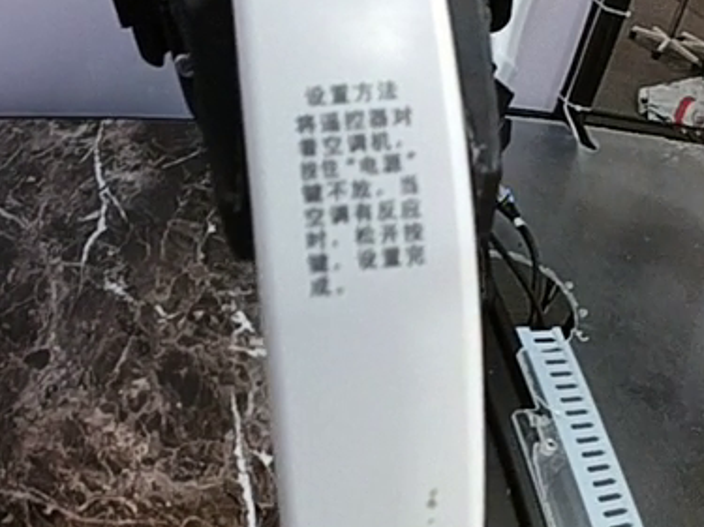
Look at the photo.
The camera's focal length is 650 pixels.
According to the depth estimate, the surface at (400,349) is 82mm from the camera.
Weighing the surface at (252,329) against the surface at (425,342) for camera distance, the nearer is the surface at (425,342).
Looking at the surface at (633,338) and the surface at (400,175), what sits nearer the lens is the surface at (400,175).
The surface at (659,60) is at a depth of 3375mm.
